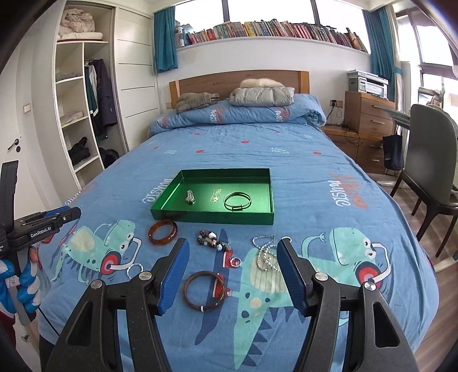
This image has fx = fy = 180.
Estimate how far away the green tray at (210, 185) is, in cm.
49.9
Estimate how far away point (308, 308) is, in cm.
6.1
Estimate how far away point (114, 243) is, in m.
0.366
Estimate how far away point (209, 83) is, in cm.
165.5
